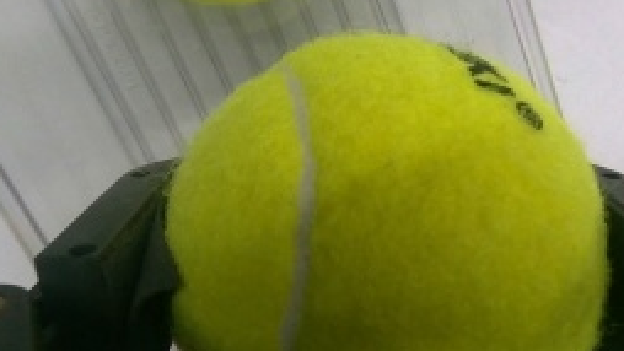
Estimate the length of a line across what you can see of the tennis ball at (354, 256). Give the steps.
Real size ≈ 6.2 cm
Endpoints: (175, 256), (605, 256)
Size in the image = 605 - 175 = 430 px
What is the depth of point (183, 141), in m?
0.16
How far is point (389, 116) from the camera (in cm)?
7.0
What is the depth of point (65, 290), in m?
0.07
